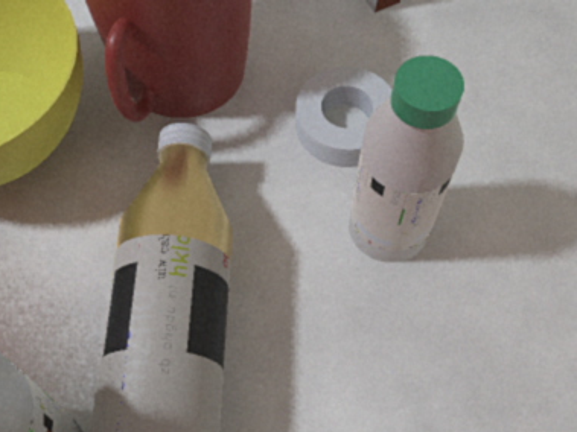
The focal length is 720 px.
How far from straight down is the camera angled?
29°
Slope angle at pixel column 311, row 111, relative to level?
0°
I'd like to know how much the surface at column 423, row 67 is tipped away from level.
0°
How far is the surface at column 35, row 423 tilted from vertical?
0°
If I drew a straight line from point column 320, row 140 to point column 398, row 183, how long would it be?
10.0 centimetres
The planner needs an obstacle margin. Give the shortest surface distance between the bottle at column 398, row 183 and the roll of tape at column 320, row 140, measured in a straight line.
2.1 centimetres
